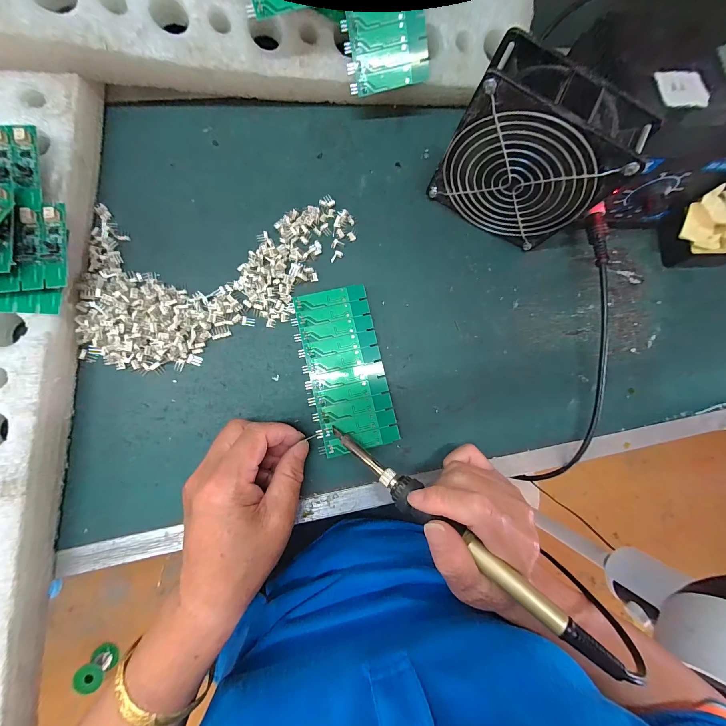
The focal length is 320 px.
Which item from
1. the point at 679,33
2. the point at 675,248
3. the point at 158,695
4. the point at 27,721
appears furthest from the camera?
the point at 675,248

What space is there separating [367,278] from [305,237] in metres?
0.066

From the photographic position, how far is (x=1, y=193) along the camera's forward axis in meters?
0.206

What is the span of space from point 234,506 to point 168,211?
25.5 centimetres

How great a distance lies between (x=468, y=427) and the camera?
28.7 cm

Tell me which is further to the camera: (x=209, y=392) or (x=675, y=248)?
(x=675, y=248)

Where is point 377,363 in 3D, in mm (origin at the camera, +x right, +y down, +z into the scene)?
(12, 1, 274)

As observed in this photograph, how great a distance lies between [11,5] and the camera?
208 mm

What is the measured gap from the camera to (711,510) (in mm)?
1244

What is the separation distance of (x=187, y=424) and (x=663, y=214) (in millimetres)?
488

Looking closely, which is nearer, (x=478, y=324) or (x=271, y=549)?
(x=271, y=549)

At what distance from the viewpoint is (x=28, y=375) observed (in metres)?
0.216

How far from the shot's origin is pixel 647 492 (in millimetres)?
1183

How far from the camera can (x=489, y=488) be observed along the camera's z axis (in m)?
0.212

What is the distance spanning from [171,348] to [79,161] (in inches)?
6.24

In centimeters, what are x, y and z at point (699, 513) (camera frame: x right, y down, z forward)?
(131.5, 58.8, 123.3)

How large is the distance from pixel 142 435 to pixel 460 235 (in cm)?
33.3

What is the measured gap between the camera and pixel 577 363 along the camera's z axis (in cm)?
31.0

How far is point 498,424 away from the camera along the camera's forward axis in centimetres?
29.2

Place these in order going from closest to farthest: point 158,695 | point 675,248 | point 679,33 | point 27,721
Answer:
point 158,695 < point 27,721 < point 679,33 < point 675,248

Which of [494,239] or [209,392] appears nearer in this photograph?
[209,392]

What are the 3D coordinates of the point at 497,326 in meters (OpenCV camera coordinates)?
(0.129, -0.035, 0.304)

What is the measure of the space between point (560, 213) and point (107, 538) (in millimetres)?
440
